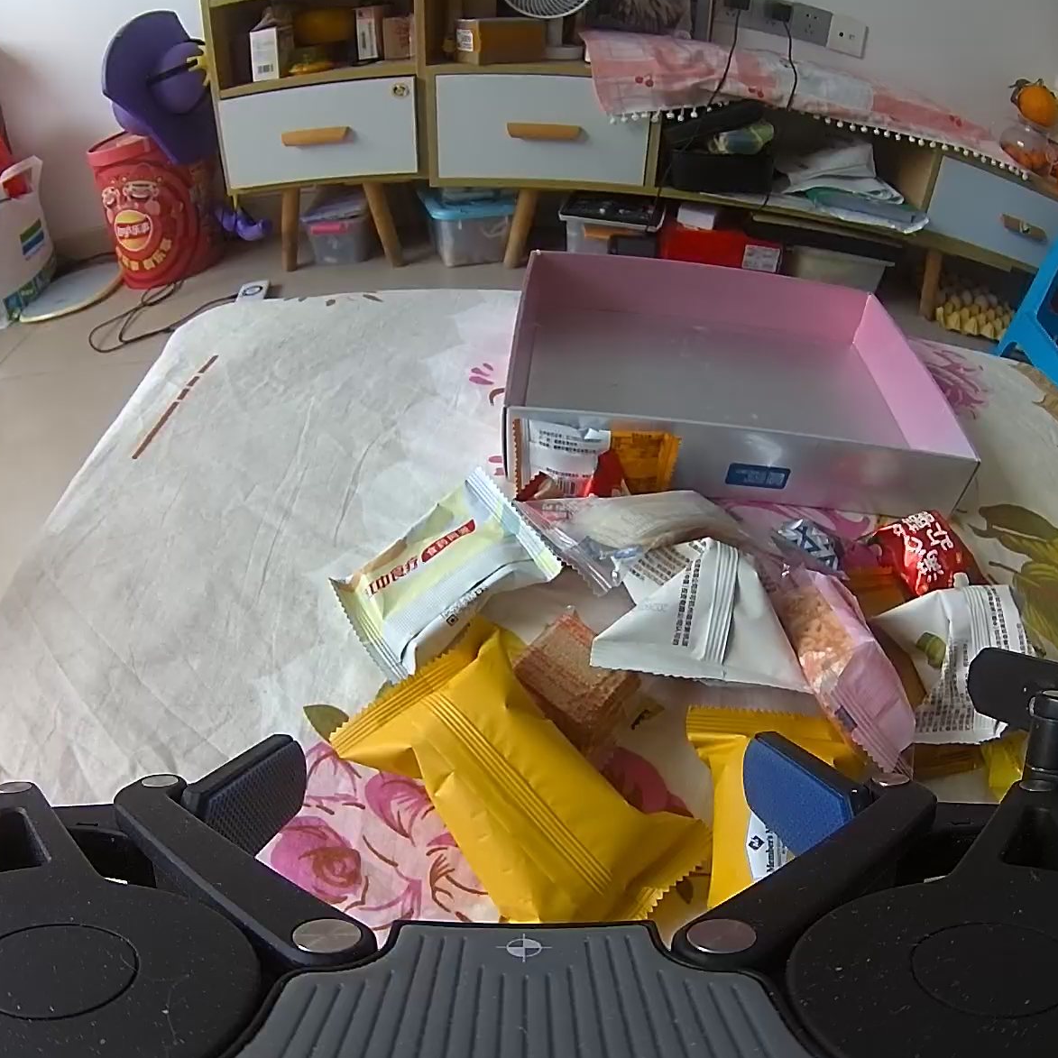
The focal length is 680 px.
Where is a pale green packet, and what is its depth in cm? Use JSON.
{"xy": [473, 548], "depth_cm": 28.0}
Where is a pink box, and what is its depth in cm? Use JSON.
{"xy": [795, 393], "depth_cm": 39.5}
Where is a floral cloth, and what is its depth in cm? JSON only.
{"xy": [168, 626], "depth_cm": 27.7}
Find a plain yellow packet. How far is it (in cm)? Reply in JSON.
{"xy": [554, 845], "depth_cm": 18.8}
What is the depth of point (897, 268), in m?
1.23
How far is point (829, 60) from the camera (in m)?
0.97
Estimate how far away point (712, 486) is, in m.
0.32
